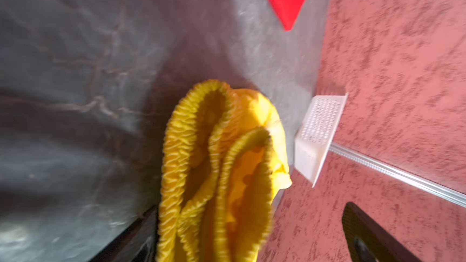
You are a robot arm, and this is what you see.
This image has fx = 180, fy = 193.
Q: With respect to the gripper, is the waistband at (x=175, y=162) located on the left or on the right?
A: Left.
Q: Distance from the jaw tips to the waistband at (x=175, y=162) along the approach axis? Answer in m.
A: 0.012 meters.
